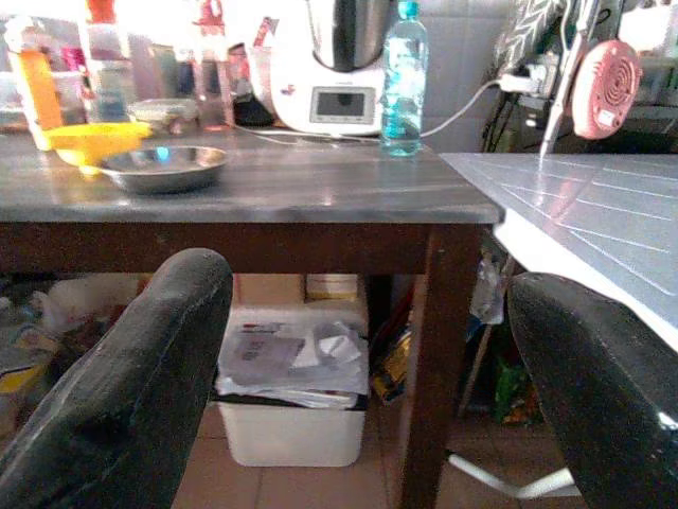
please estimate depth for pixel <551, 242>
Measure in inches. A rough figure will do. Answer in a sentence.
The depth of pixel <551, 242> is 15 inches.

What depth does the camera see pixel <396, 338> at? Measure in inches. A rough figure will do. Answer in a sentence.
The camera is separated from pixel <396, 338> by 39 inches.

Depth to pixel <251, 466>, please. Measure in inches. A rough figure will do. Answer in a sentence.
The camera sees pixel <251, 466> at a depth of 39 inches.

Camera-to-pixel <264, 471> range? Measure in inches. A rough figure will do. Answer in a sentence.
Along the camera's viewing axis, pixel <264, 471> is 38 inches out.

For the log: distance between pixel <396, 338> and pixel <461, 460>? Measure in inches. A rough figure will do. Answer in a sentence.
The vector from pixel <396, 338> to pixel <461, 460> has a length of 12 inches.

how far is pixel <551, 242> from pixel <264, 471> in real life
Measure in inches. A rough figure will do. Answer in a sentence.
From pixel <264, 471> to pixel <551, 242> it is 34 inches.

What's the distance from my viewpoint to pixel <461, 460>? Measure in inches. A rough figure will do. Answer in a sentence.
Looking through the camera, pixel <461, 460> is about 37 inches away.

How far does pixel <302, 434> lie from the point of view of this shot? Measure in inches. A rough figure will do. Answer in a sentence.
The z-distance from the camera to pixel <302, 434> is 36 inches.

